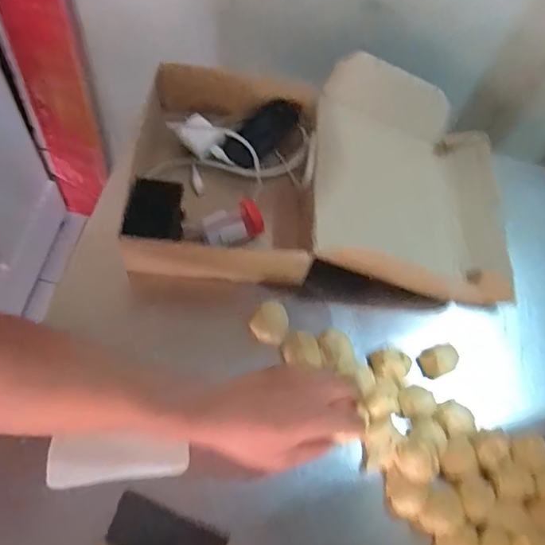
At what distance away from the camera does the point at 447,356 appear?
56.5cm

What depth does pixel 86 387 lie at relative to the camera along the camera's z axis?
39.9 centimetres

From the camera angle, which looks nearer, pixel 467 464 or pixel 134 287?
pixel 467 464

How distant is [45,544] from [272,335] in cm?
30.2

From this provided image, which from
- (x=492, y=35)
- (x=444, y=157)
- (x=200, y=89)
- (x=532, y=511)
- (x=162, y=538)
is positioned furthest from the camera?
(x=492, y=35)

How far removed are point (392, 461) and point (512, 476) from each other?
13.0 cm

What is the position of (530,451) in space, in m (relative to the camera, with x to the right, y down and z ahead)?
(0.271, 0.188, 0.522)

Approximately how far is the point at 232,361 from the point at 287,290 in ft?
0.377

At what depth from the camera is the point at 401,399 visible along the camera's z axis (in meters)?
0.536

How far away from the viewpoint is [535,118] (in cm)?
96.2

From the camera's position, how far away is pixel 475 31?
928 mm

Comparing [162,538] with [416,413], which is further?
[416,413]

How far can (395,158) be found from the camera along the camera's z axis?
0.718 m

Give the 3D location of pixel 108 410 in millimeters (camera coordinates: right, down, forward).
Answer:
(-134, 114, 408)

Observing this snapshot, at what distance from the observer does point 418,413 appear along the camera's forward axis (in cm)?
52.8

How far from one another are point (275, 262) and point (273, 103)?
254 mm

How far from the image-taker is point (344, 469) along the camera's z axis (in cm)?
50.2

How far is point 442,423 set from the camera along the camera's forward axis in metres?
0.526

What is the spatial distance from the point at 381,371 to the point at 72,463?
321 millimetres

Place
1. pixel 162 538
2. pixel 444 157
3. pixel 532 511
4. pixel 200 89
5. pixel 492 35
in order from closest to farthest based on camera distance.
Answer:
pixel 162 538 < pixel 532 511 < pixel 200 89 < pixel 444 157 < pixel 492 35

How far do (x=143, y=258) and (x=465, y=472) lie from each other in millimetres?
406

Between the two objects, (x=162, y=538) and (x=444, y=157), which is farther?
(x=444, y=157)

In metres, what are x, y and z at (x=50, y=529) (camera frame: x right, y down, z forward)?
(-0.218, 0.253, 0.489)
